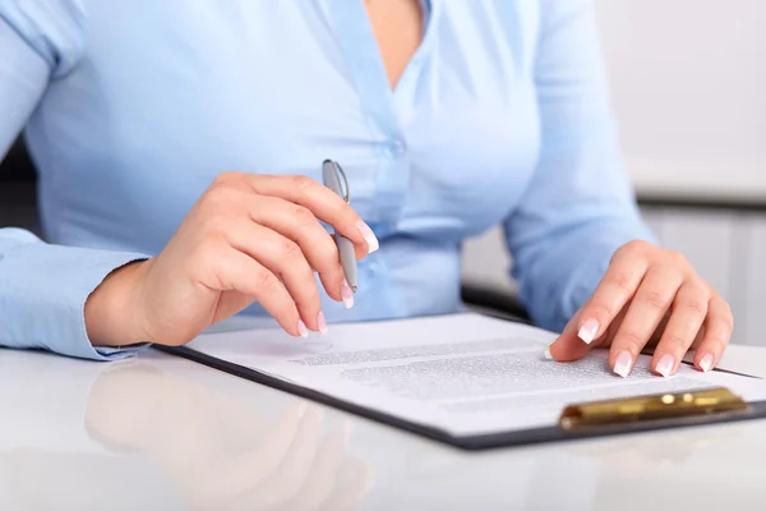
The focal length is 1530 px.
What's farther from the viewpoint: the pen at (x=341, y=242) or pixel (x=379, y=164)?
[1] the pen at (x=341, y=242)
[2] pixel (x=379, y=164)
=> 2
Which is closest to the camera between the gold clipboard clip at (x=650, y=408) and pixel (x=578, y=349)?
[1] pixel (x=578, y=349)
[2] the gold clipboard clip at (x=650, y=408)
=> 2
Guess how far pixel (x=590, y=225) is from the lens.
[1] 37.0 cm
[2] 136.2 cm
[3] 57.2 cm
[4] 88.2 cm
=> 2
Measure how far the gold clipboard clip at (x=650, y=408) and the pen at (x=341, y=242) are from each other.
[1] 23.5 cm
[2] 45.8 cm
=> 1
